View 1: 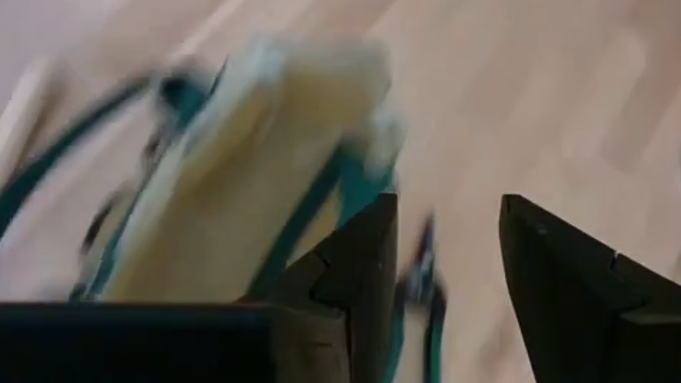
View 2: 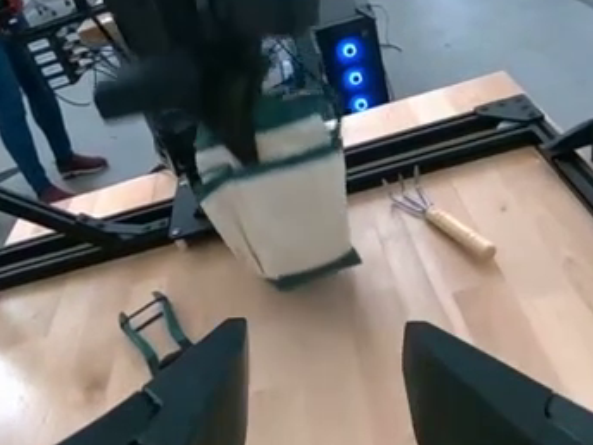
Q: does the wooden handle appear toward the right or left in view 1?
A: Left.
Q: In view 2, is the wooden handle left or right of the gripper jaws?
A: Right.
